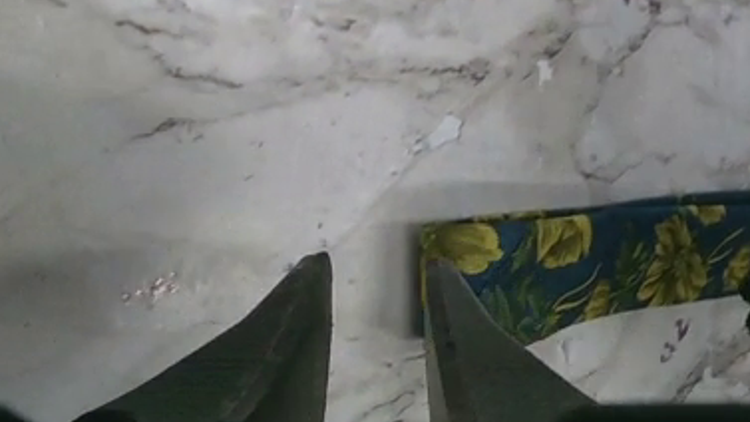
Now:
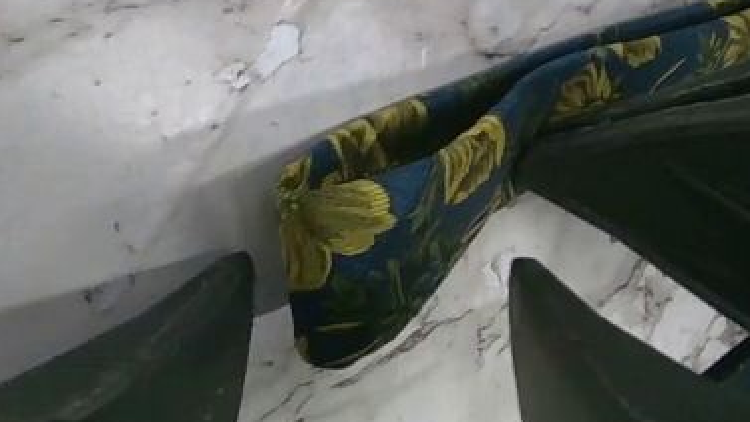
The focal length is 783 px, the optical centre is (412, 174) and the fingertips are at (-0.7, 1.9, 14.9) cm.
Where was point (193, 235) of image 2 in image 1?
[365, 246]
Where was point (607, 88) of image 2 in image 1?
[688, 238]
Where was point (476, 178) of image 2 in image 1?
[564, 254]
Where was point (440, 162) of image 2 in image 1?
[536, 227]
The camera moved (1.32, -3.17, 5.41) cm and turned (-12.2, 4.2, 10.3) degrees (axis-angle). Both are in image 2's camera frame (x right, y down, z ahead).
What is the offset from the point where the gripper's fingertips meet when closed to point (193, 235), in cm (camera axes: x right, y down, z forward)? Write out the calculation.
In image 1: (365, 246)
Lens distortion: small
Without the rotation = (365, 246) rotated by (12.2, -4.2, -10.3) degrees = (306, 92)
Disparity in y = 92 - 235 = -143 px
Pixels from centre = 92 - 174 = -82 px
Depth = (focal length * move down - pixels from centre * move ahead) / disparity = (783 * (-3.17) - (-82) * 5.41) / (-143) = (-2482.11 - (-443.62)) / (-143) = -2038.49 / (-143) = 14.3 cm
Right of the camera = (x - centre x) * depth / focal length = (193 - 412) * 14.3 / 783 = -4.0 cm
Down from the camera = (y - centre y) * depth / focal length = (235 - 174) * 14.3 / 783 = 1.1 cm
Offset = (right, down, depth) - fingertips = (-4.0, 1.1, 14.3) - (-0.7, 1.9, 14.9) = (-3.3, -0.8, -0.6) cm
Is that point where the fingertips would close? maybe
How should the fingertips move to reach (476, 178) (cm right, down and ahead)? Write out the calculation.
In image 1: (564, 254)
Lens distortion: small
Without the rotation = (564, 254) rotated by (12.2, -4.2, -10.3) degrees = (503, 64)
Disparity in y = 64 - 178 = -114 px
Pixels from centre = 64 - 174 = -110 px
Depth = (focal length * move down - pixels from centre * move ahead) / disparity = (783 * (-3.17) - (-110) * 5.41) / (-114) = (-2482.11 - (-595.1)) / (-114) = -1887.01 / (-114) = 16.6 cm
Right of the camera = (x - centre x) * depth / focal length = (476 - 412) * 16.6 / 783 = 1.4 cm
Down from the camera = (y - centre y) * depth / focal length = (178 - 174) * 16.6 / 783 = 0.1 cm
Offset = (right, down, depth) - fingertips = (1.4, 0.1, 16.6) - (-0.7, 1.9, 14.9) = (2.1, -1.8, 1.7) cm
Is that point where the fingertips would close? no
